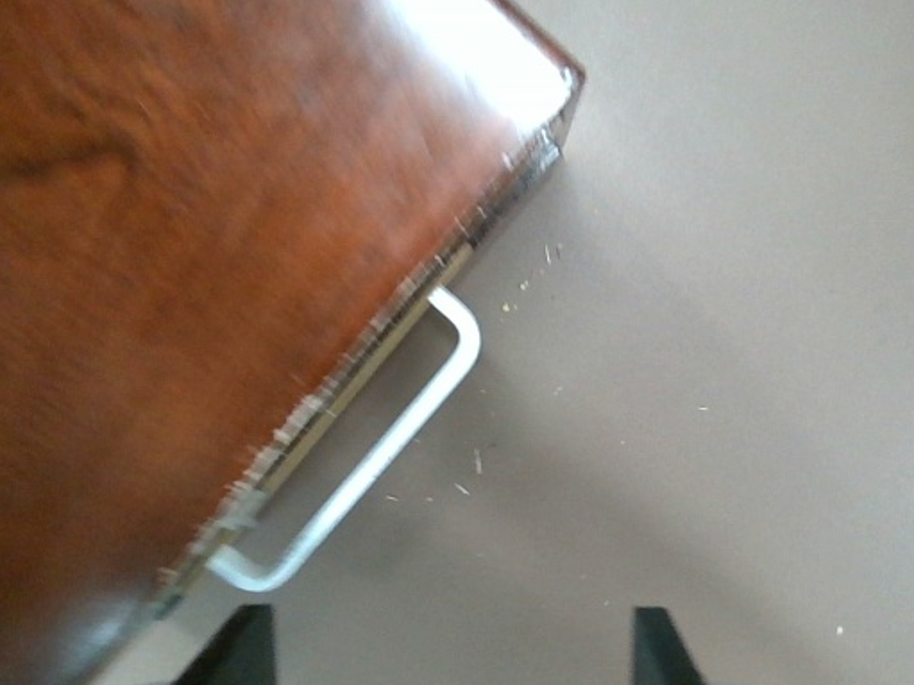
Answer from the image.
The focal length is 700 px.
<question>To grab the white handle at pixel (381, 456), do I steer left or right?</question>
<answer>left</answer>
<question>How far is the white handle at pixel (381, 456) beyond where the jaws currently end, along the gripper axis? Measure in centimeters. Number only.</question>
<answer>18</answer>
